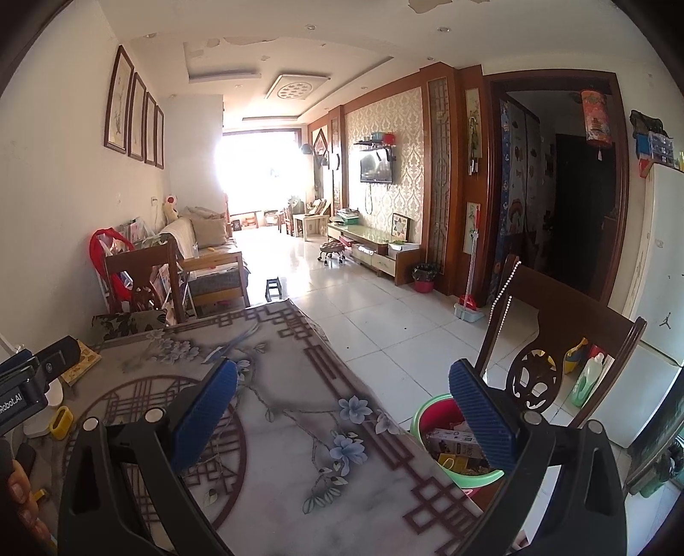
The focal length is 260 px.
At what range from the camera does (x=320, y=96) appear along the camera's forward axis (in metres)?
3.180

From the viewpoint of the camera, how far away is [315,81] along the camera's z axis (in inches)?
100.30

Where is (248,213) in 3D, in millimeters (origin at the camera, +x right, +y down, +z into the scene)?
(-1998, -1601, 5189)

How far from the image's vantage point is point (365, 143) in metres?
3.106

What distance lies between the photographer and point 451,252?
2.390 m

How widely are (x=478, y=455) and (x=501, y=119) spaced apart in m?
2.508

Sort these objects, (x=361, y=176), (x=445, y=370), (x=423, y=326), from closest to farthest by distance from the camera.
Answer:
(x=445, y=370), (x=423, y=326), (x=361, y=176)

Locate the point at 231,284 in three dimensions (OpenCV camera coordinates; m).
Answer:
(-0.991, -0.038, 2.194)

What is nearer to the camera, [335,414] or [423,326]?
[335,414]

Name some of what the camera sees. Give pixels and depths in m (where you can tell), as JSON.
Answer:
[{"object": "white fridge", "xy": [658, 265]}, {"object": "wooden chair", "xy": [551, 350], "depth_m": 0.466}, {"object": "green-rimmed red bin", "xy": [431, 417], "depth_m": 0.532}]

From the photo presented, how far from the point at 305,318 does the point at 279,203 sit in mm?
5211

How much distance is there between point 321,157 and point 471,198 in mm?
3470

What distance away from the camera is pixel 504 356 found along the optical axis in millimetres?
1606

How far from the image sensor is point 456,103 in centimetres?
180.2

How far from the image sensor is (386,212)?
3359mm

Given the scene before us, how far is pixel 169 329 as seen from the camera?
26.15 inches

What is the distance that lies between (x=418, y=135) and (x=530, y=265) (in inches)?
82.51

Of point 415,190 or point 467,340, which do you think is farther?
point 415,190
